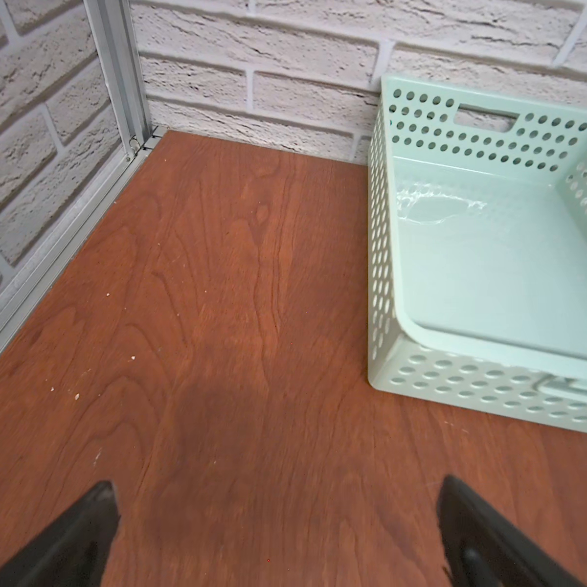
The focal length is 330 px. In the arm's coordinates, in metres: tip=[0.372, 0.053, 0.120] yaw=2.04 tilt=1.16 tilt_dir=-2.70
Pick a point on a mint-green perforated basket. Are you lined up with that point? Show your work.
Mint-green perforated basket: at (530, 402)
Where the gripper would land if it went straight down: (265, 534)
Gap right in the picture ≈ 0.163 m
Gap up in the picture ≈ 0.063 m
Picture right, in the arm's axes = (cos(yaw), sin(yaw)) = (cos(2.04), sin(2.04)) = (-0.452, 0.892)
Picture up, in the arm's axes = (-sin(yaw), cos(yaw)) = (-0.892, -0.452)
Move = gap right × picture right + gap up × picture up = 0.163 × (-0.452, 0.892) + 0.063 × (-0.892, -0.452) = (-0.130, 0.117) m
Goal = tip + move = (0.372, 0.053) + (-0.130, 0.117) = (0.242, 0.170) m
Distance to move = √((-0.130)² + 0.117²) = 0.175 m
Lined up (within 0.02 m)? 0.175 ≥ 0.02, so no
